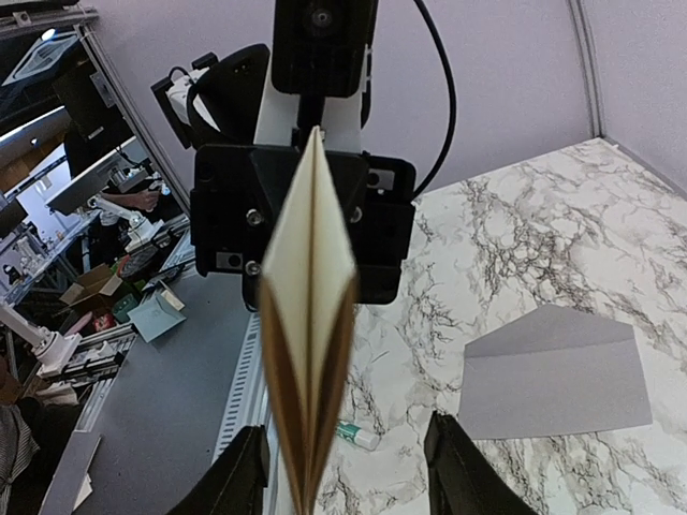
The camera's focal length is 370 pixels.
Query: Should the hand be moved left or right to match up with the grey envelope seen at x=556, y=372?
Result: Right!
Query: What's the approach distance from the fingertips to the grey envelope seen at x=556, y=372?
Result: 20.0 cm from the fingertips.
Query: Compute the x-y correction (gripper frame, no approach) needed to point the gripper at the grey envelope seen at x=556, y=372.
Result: It's 25.3 cm to the right and 18.9 cm down in the gripper's frame.
